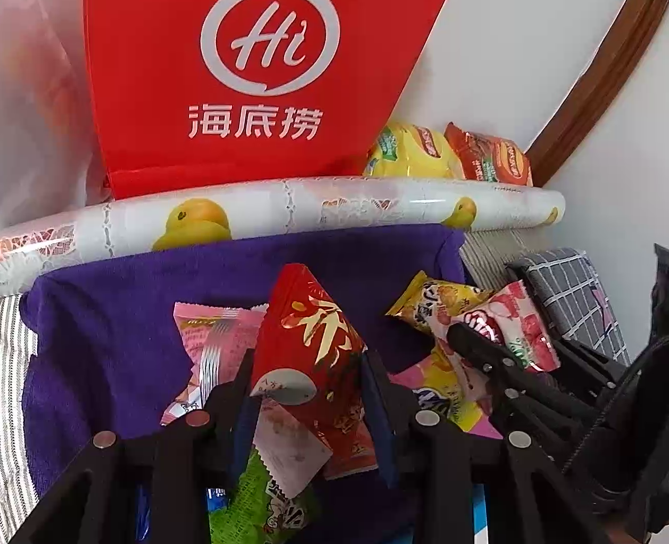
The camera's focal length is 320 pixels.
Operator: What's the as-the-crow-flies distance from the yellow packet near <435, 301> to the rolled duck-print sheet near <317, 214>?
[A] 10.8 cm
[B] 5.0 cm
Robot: [A] 10.8 cm
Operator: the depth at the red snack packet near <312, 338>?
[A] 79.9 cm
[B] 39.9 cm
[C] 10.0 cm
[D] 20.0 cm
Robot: [C] 10.0 cm
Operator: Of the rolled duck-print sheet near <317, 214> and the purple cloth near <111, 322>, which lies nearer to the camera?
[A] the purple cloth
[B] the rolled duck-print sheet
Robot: [A] the purple cloth
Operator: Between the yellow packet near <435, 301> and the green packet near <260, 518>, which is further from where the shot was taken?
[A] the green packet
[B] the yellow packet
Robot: [B] the yellow packet
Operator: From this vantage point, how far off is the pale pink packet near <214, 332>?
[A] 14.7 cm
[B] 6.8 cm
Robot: [A] 14.7 cm
